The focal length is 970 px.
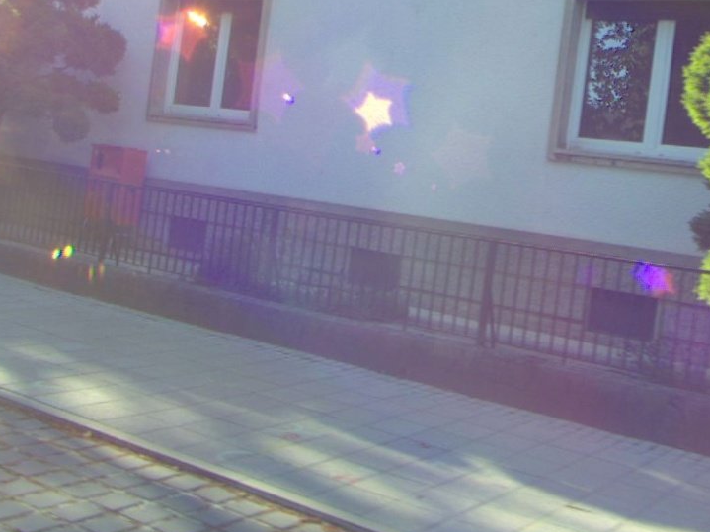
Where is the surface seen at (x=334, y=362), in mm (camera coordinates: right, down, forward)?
(-137, 709, 7575)

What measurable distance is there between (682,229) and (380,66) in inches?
158

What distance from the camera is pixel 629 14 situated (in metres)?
9.44

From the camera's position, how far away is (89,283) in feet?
31.2

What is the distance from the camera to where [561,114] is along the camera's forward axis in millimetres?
9702

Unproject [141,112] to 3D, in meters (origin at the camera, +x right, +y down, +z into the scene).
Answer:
(-2.87, -2.04, 13.66)

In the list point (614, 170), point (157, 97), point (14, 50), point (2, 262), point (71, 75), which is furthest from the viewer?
point (71, 75)

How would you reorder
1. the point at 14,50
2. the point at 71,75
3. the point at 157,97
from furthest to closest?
the point at 71,75 → the point at 157,97 → the point at 14,50

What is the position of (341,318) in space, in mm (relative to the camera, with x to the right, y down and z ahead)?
(-97, 444, 8840)

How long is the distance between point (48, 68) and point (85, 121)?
0.74 m

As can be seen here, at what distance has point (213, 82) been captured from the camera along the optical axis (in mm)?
14863

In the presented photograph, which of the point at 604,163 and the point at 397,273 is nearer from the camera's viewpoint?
the point at 604,163

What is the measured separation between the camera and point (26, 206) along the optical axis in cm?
1493

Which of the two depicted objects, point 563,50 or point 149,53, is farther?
point 149,53

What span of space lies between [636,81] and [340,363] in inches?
361

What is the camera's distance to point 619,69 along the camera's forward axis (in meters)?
14.4

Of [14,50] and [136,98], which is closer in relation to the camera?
[14,50]

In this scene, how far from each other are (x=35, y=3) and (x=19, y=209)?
13.7ft

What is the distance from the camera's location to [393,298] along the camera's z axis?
945 cm

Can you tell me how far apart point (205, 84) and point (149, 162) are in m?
1.90

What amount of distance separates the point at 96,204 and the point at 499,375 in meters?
7.95

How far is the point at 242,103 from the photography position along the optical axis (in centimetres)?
1529

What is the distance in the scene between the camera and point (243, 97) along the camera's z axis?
1522 cm
